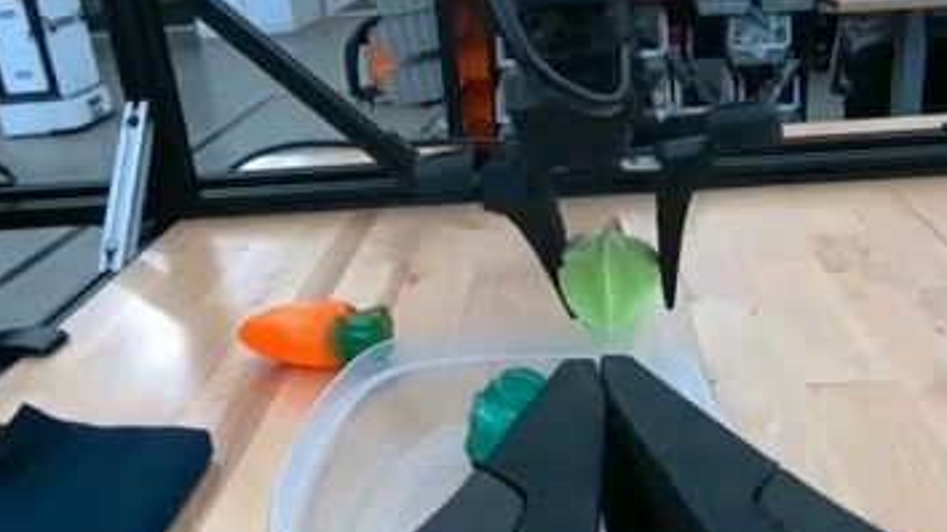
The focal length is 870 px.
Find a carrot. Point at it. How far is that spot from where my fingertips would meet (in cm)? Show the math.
Where the fingertips would meet: pixel (591, 392), depth: about 10.9 cm
Carrot: pixel (311, 332), depth: about 50.1 cm
Forward = object depth - fingertip depth = 50.1 - 10.9 = 39.2 cm
Right of the fingertips: about -12.4 cm
Down from the fingertips: about 3.2 cm
Total distance = sqrt(forward^2 + right^2 + down^2) = sqrt(39.2^2 + (-12.4)^2 + 3.2^2) = 41.2 cm
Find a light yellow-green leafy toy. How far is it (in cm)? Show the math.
Position in the image: (608, 271)
Edges: (590, 236), (634, 325)
Size in pixels = sqrt((634 - 590)^2 + (325 - 236)^2) = 99 px
Real size: about 5.4 cm
Depth = focal length * real size / size in pixels = 870 * 5.4 / 99 = 47.5 cm
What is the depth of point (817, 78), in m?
2.912
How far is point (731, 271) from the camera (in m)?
0.605
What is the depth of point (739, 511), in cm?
6.5
